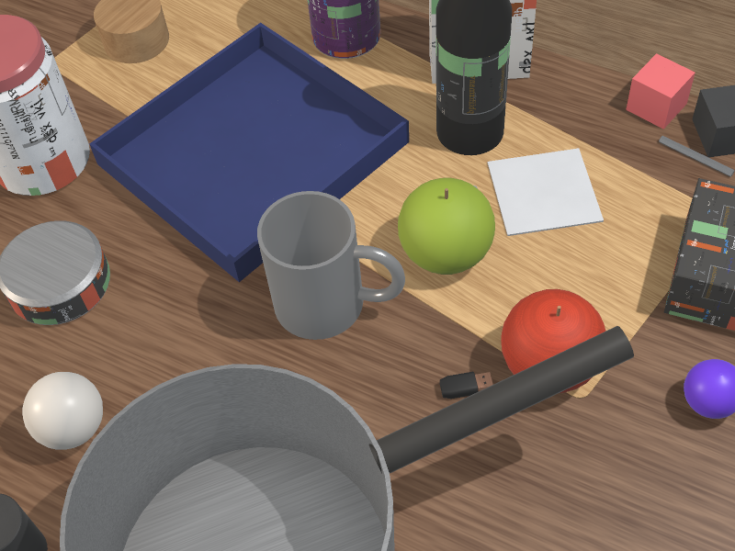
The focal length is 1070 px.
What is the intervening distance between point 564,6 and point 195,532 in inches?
59.85

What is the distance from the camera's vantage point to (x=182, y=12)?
1.067m

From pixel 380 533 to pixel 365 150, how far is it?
353mm

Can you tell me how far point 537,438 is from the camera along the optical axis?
0.781 metres

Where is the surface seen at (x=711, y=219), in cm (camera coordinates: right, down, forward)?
(26.3, -4.3, 81.8)

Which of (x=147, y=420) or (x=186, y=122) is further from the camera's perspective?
(x=186, y=122)

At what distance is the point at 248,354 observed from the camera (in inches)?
32.89

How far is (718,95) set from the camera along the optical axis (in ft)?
2.996

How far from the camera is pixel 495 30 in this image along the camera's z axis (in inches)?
32.51

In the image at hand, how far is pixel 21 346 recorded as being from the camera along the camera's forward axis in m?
0.852

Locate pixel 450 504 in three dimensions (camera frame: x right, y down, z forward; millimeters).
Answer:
(59, 162, 755)

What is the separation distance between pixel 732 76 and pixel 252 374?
1.449 m

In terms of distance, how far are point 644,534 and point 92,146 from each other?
55.6 centimetres

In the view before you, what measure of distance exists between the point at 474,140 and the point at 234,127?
0.717 ft

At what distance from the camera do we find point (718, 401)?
75.2 cm

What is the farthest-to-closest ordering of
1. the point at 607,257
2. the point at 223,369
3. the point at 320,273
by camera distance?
the point at 607,257
the point at 320,273
the point at 223,369

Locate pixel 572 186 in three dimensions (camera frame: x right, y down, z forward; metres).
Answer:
(0.174, -0.075, 0.908)

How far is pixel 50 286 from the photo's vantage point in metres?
0.841

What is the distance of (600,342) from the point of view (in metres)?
0.659

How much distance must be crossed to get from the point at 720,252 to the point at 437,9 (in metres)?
0.286

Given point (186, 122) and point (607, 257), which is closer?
point (607, 257)

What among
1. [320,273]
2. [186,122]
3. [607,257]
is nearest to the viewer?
[320,273]
